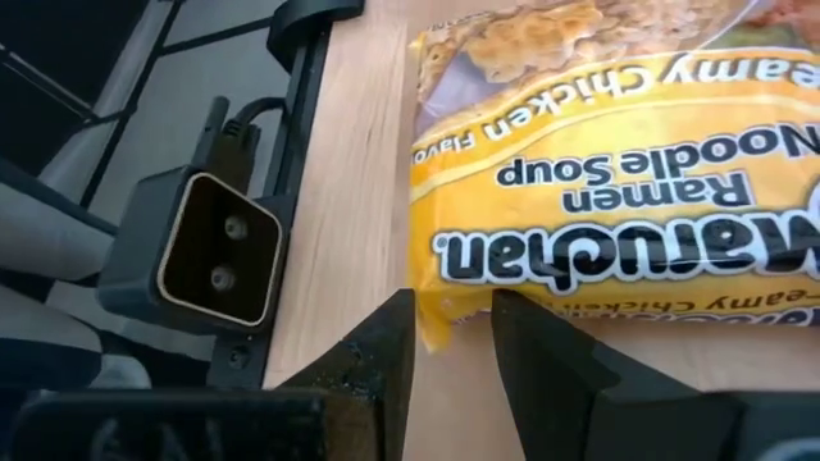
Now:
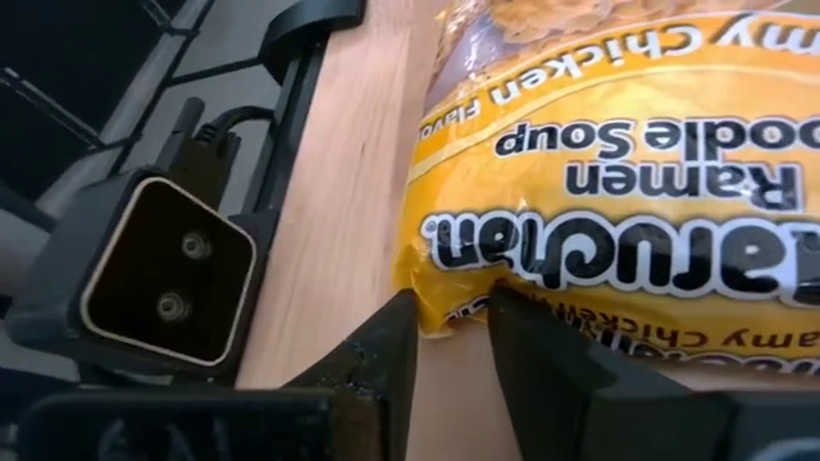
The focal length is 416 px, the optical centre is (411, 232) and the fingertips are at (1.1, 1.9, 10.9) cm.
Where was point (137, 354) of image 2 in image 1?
[199, 317]
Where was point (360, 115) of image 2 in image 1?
[365, 104]
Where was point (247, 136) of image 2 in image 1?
[264, 126]
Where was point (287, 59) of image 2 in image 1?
[294, 48]
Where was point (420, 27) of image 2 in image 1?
[417, 20]
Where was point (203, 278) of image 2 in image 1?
[241, 254]
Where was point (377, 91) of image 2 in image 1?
[379, 81]
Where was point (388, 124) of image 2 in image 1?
[391, 113]
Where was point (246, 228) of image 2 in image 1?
[271, 210]
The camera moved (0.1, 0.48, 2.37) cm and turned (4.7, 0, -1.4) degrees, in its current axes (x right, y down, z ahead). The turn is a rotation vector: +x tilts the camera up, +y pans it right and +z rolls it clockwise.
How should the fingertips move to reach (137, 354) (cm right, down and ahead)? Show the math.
Match in image 1: (199, 317)
Lens distortion: small
With the camera's turn undone = (199, 317) rotated by (-4.7, 0, 1.4) degrees = (192, 348)
Shift in x = 192 − 137 = 55 px
Pixels from centre = 192 − 411 = -219 px
Depth = (focal length × move right − pixels from centre × move ahead) ÷ shift = (416 × 0.1 − (-219) × 2.37) ÷ 55 = (41.6 − (-519.03)) ÷ 55 = 560.63 ÷ 55 = 10.2 cm
Right of the camera = (x − centre x) × depth ÷ focal length = (137 − 411) × 10.2 ÷ 416 = -6.7 cm
Down from the camera = (y − centre y) × depth ÷ focal length = (354 − 232) × 10.2 ÷ 416 = 3.0 cm
From the fingertips = (right, down, depth) − fingertips = (-6.7, 3.0, 10.2) − (1.1, 1.9, 10.9) = (-7.8, 1.1, -0.7) cm
Between the fingers? no
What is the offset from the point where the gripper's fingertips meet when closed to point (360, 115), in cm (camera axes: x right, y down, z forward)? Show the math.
Match in image 1: (365, 104)
Lens distortion: small
With the camera's turn undone = (365, 104) rotated by (-4.7, 0, 1.4) degrees = (369, 139)
Shift in y = 139 − 115 = 24 px
Pixels from centre = 139 − 232 = -93 px
Depth = (focal length × move down − pixels from centre × move ahead) ÷ shift = (416 × 0.48 − (-93) × 2.37) ÷ 24 = (199.68 − (-220.41)) ÷ 24 = 420.09 ÷ 24 = 17.5 cm
Right of the camera = (x − centre x) × depth ÷ focal length = (360 − 411) × 17.5 ÷ 416 = -2.1 cm
Down from the camera = (y − centre y) × depth ÷ focal length = (115 − 232) × 17.5 ÷ 416 = -4.9 cm
From the fingertips = (right, down, depth) − fingertips = (-2.1, -4.9, 17.5) − (1.1, 1.9, 10.9) = (-3.2, -6.8, 6.6) cm
Between the fingers? no
